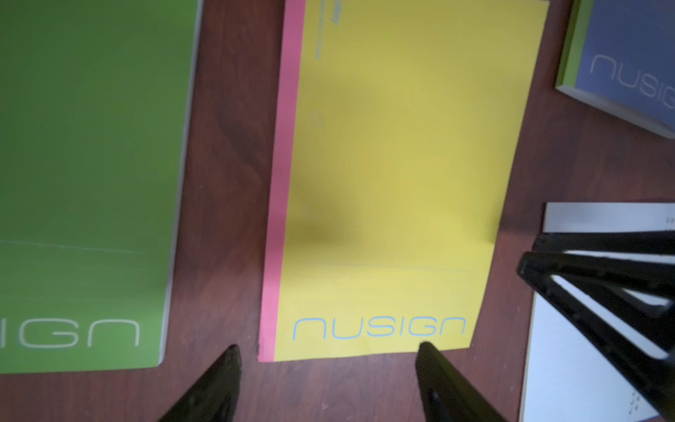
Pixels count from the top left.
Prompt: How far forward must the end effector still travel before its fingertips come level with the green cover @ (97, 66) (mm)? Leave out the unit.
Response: 59

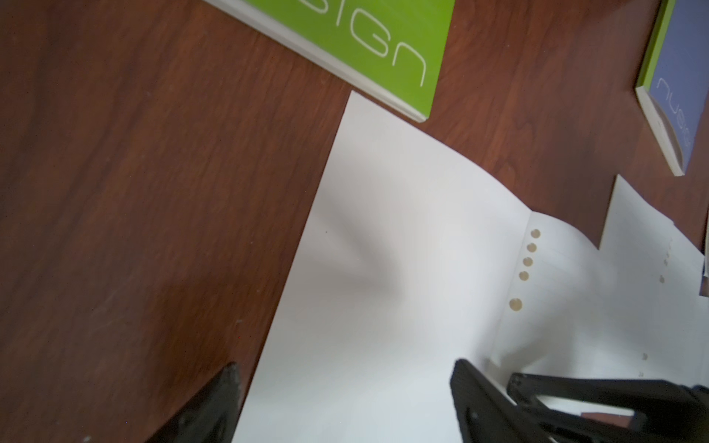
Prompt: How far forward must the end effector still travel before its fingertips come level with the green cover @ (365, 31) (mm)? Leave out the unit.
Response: 74

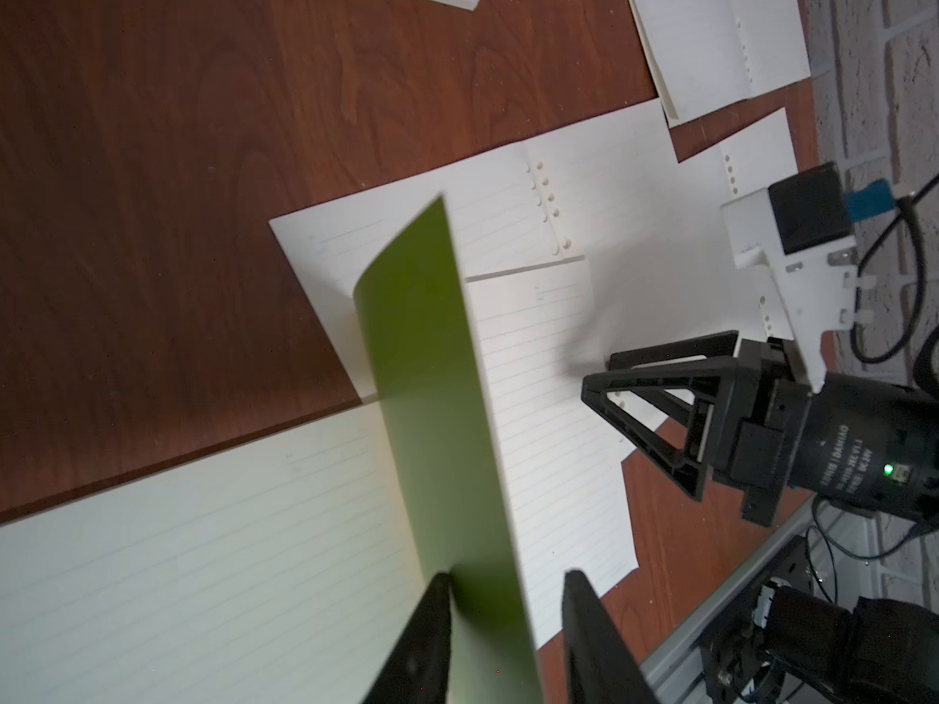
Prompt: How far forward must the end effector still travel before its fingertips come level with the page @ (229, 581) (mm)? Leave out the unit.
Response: 44

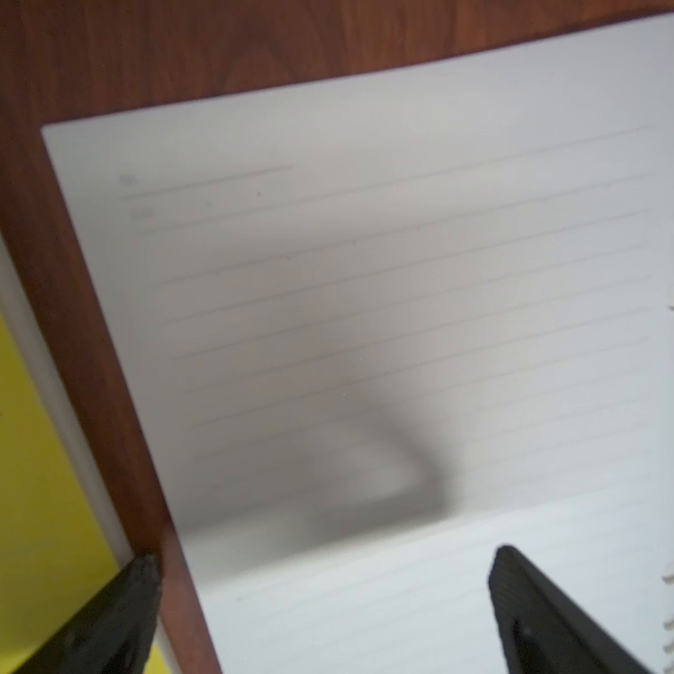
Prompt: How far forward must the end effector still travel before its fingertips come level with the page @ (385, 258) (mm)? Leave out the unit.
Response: 29

